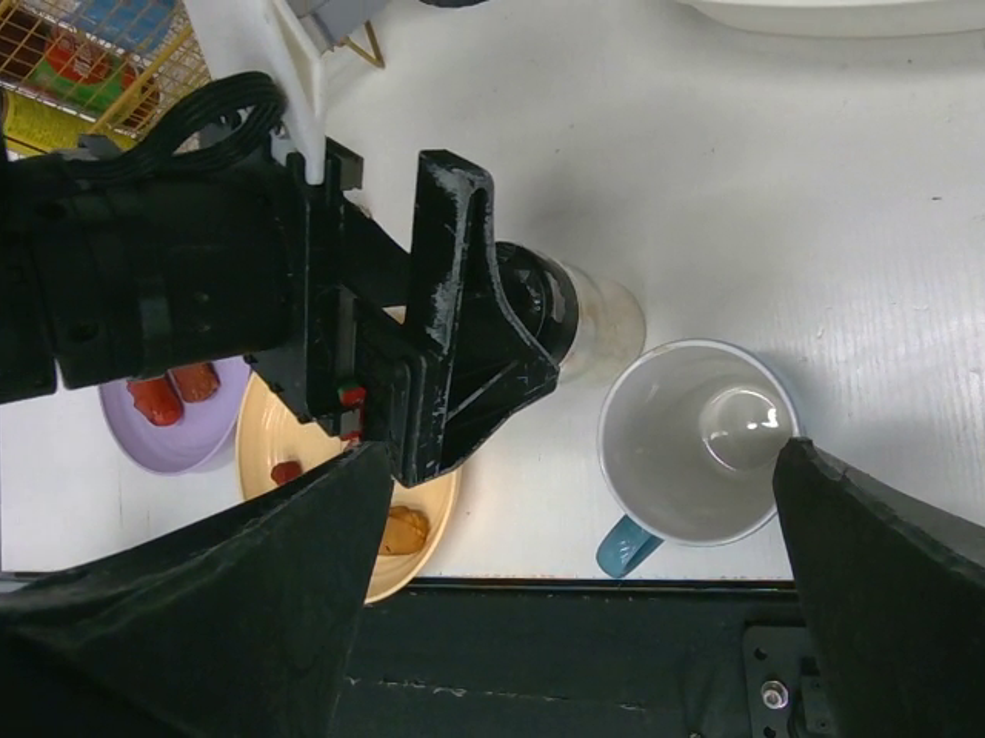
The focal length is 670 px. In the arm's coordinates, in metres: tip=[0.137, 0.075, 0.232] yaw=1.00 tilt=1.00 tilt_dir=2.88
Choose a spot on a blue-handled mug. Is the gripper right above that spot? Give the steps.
Blue-handled mug: at (697, 418)
Where the gripper would land: (764, 428)
Offset right in the image: about -0.034 m
Offset up in the image: about 0.005 m
Image right, in the arm's axes = (cos(yaw), sin(yaw)) = (cos(1.00), sin(1.00)) = (0.540, 0.841)
Image up, in the arm's axes = (-sin(yaw), cos(yaw)) = (-0.841, 0.540)
Move = offset right * image right + offset up * image up = -0.034 * (0.540, 0.841) + 0.005 * (-0.841, 0.540) = (-0.023, -0.026) m
New position = tip + move = (0.137, 0.075) + (-0.023, -0.026) = (0.114, 0.049) m
Distance to move = sqrt((-0.023)^2 + (-0.026)^2) = 0.035 m
Lined up (within 0.02 m)? 0.035 >= 0.02, so no
